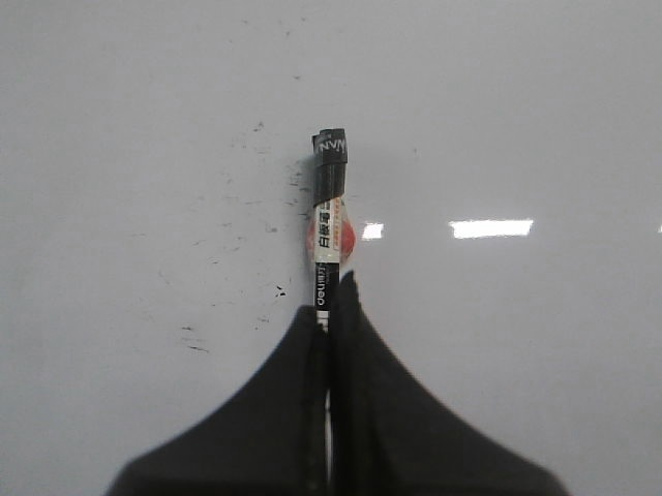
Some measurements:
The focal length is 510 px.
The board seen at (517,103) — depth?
Estimated at 33.6 centimeters.
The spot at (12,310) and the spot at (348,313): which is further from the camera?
The spot at (12,310).
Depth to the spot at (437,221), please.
Depth: 33.0 centimeters.
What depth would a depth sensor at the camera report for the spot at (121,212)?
It's roughly 32.5 centimeters from the lens.
